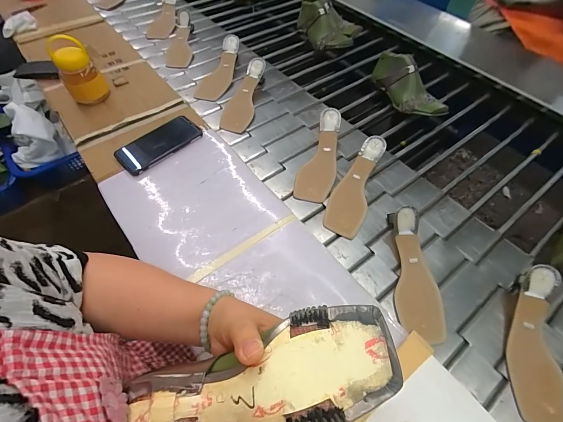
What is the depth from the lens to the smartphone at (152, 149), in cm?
58.7
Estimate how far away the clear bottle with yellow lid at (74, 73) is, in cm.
62.0
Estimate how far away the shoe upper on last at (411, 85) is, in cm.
73.0
